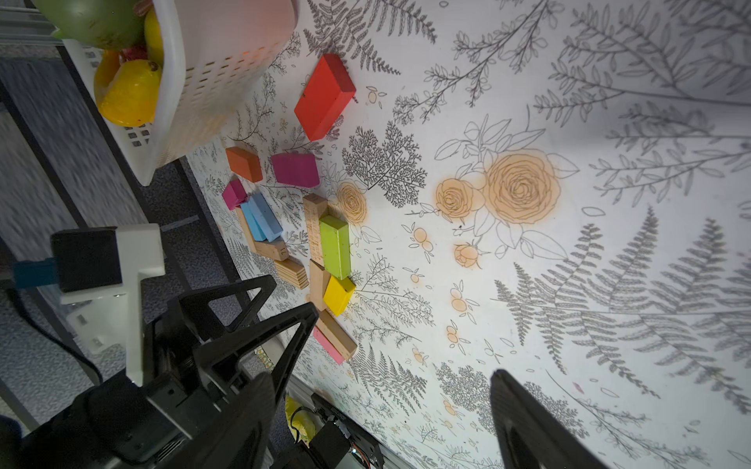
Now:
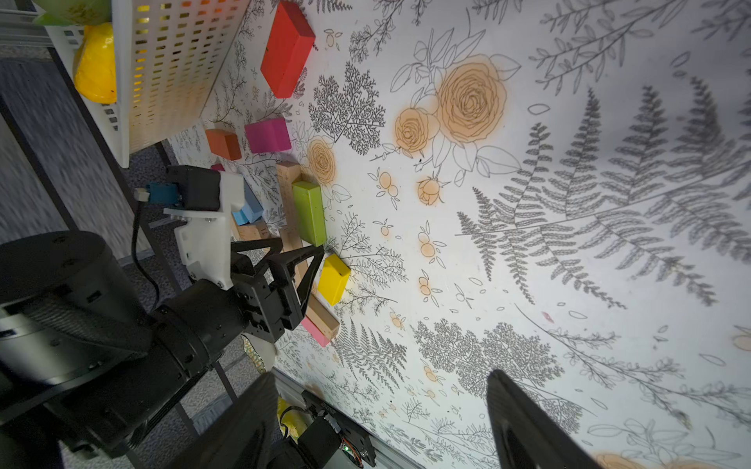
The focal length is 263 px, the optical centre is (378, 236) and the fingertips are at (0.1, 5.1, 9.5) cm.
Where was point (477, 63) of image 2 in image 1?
[532, 156]
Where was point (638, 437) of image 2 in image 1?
out of view
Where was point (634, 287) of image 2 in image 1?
[670, 382]
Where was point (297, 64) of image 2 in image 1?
[334, 113]
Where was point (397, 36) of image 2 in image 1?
[448, 112]
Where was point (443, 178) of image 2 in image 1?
[483, 248]
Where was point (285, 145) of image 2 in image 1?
[313, 182]
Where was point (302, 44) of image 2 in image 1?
[342, 98]
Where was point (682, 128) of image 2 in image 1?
[741, 263]
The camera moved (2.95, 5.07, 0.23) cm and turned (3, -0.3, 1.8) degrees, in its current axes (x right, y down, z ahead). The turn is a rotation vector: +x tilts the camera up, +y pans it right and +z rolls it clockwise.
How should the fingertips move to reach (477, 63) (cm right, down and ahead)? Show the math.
Match in image 1: (532, 156)
Lens distortion: small
Corrected for the turn = (532, 156) rotated by (-3, 0.3, -1.8) degrees = (529, 166)
Disparity in y = 166 − 63 = 103 px
Pixels from centre = 166 − 236 = -70 px
Depth = (focal length × move down − pixels from centre × move ahead) / disparity = (263 × 5.07 − (-70) × 0.23) / 103 = (1333.41 − (-16.1)) / 103 = 1349.51 / 103 = 13.1 cm
Right of the camera ≈ 4.9 cm
Down from the camera ≈ -8.1 cm
From the fingertips = (right, down, depth) − fingertips = (4.9, -8.1, 13.1) − (0.1, 5.1, 9.5) = (4.8, -13.2, 3.6) cm
If I closed now, would that point be between the fingertips? no
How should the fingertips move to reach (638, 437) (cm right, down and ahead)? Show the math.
Match in image 1: out of view, so can't triangulate
Depth ≈ 15.6 cm
Right of the camera ≈ 15.4 cm
Down from the camera ≈ 11.2 cm
From the fingertips = (right, down, depth) − fingertips = (15.4, 11.2, 15.6) − (0.1, 5.1, 9.5) = (15.3, 6.1, 6.1) cm
If I closed now, would that point be between the fingertips? no
